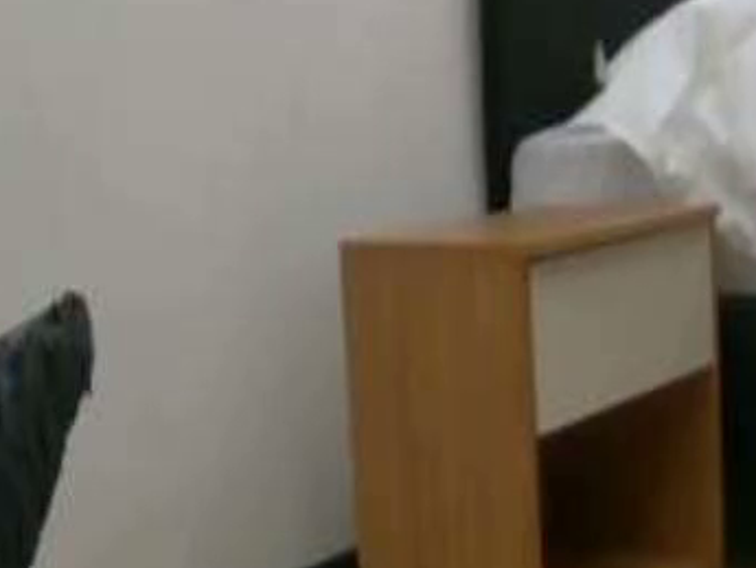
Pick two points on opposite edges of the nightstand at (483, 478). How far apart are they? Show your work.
True size ≈ 49.4 cm
Endpoints: (356, 484), (719, 468)
Size in the image = √((719 - 356)² + (484 - 468)²) = 363 px
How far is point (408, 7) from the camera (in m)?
1.738
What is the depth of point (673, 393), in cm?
149.0
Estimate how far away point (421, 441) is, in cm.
132.3
